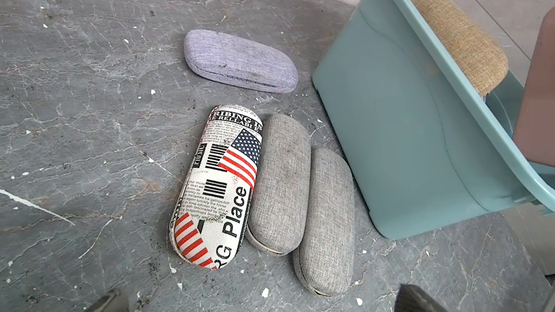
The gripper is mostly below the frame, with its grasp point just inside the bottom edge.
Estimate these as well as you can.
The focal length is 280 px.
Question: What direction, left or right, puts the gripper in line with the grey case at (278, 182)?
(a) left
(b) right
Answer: b

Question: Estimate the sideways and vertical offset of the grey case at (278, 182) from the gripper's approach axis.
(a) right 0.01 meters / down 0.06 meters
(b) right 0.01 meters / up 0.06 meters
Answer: a

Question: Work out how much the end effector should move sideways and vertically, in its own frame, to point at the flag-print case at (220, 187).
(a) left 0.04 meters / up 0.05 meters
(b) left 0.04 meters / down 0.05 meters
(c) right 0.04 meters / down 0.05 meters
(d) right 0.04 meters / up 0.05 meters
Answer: b

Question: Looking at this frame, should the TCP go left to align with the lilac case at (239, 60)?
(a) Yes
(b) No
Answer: a

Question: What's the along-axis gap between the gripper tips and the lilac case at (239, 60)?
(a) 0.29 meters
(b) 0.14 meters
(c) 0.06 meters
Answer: a

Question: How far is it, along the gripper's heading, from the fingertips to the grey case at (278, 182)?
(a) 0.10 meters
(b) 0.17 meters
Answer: b

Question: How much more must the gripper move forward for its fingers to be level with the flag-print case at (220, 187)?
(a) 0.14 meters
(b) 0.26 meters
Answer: a

